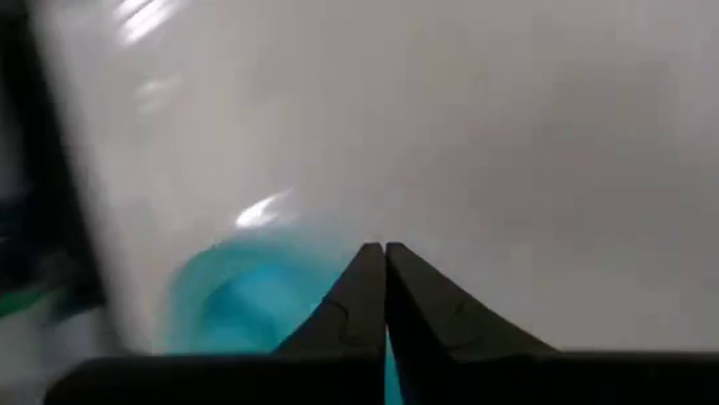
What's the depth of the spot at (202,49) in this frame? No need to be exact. 0.20 m
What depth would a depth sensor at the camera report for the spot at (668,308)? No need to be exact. 0.13 m
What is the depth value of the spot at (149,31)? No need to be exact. 0.21 m
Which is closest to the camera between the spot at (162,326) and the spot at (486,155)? The spot at (486,155)
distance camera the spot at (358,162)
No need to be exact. 0.17 m
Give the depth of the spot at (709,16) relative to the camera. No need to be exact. 0.12 m
